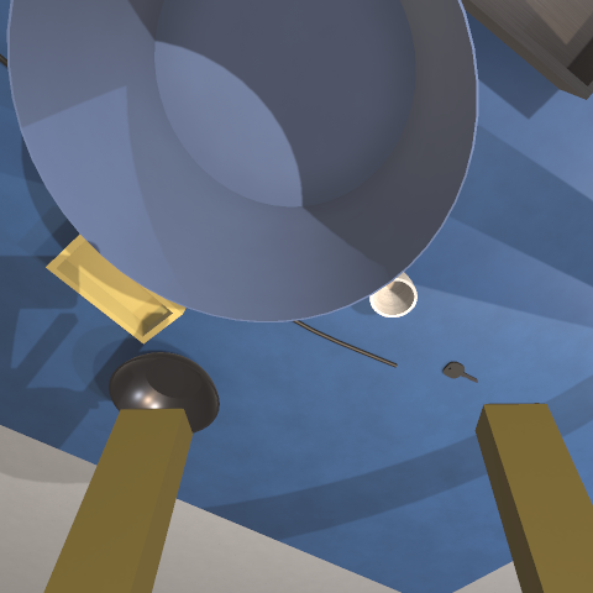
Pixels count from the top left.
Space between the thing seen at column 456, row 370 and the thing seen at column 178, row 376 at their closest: 0.290 meters
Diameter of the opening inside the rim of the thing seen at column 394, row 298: 0.044 meters
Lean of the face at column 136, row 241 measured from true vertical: 0 deg
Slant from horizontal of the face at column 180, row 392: 3 deg
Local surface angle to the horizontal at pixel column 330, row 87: 0 deg
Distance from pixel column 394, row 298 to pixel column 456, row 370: 0.150 meters
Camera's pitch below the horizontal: 57 deg
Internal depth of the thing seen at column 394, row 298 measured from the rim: 0.041 meters
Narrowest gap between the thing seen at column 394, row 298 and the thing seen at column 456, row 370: 0.131 meters
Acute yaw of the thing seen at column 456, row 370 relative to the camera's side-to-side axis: 28 deg
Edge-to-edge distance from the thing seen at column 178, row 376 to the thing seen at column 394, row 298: 0.224 meters
